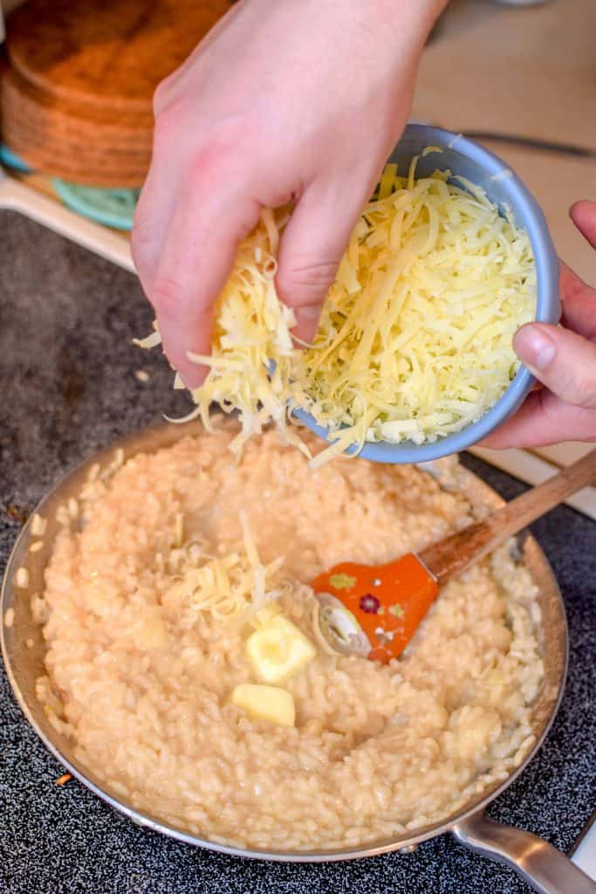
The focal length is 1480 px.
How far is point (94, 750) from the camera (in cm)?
61.9
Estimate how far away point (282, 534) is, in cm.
72.0
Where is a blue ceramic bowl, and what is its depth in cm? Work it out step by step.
Location: (544, 258)
Edges: (452, 451), (484, 148)
Span in pixels = √((484 - 452)² + (451 - 148)²) = 305 px
True span ≈ 12.0 cm
Distance from the camera = focal length × true span / span in pixels = 1480 × 12.0 / 305 = 58.2 cm
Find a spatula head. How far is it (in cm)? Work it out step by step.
Location: (374, 605)
Edges: (321, 623), (436, 585)
Span in pixels = √((436 - 321)² + (623 - 585)²) = 121 px
True span ≈ 5.5 cm
Distance from the camera = focal length × true span / span in pixels = 1480 × 5.5 / 121 = 67.3 cm
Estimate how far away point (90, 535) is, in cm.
69.2
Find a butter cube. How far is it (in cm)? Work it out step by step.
Location: (278, 649)
Edges: (253, 666), (304, 635)
Span in pixels = √((304 - 253)² + (666 - 635)²) = 60 px
True span ≈ 2.6 cm
Distance from the camera = focal length × true span / span in pixels = 1480 × 2.6 / 60 = 64.1 cm
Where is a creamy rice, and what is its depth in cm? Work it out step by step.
Location: (339, 702)
Edges: (45, 591), (528, 716)
Span in pixels = √((528 - 45)² + (716 - 591)²) = 499 px
True span ≈ 22.1 cm
Distance from the camera = focal length × true span / span in pixels = 1480 × 22.1 / 499 = 65.5 cm
